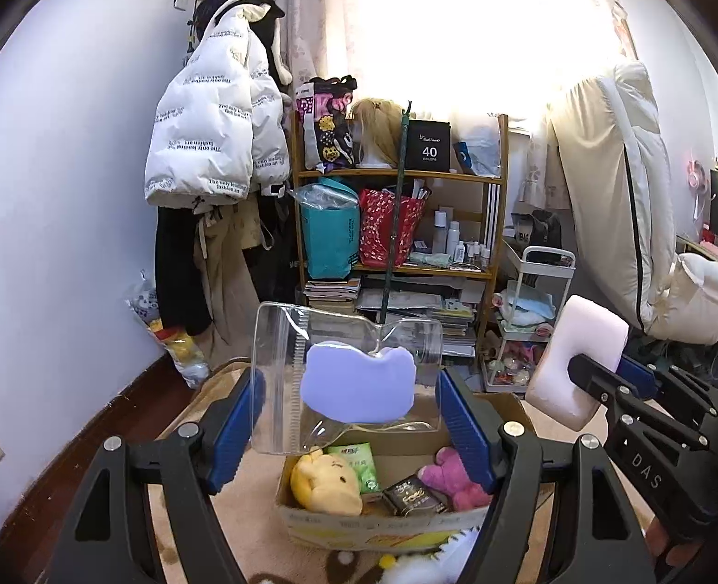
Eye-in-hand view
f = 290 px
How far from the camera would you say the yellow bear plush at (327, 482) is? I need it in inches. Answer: 7.5
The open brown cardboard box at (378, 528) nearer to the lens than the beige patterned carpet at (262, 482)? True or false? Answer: true
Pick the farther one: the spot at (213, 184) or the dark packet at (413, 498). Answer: spot at (213, 184)
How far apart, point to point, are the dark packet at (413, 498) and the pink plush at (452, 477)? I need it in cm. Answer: 4.9
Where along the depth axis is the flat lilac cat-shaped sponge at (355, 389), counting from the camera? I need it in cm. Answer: 9.3
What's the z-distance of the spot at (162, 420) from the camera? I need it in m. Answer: 0.858
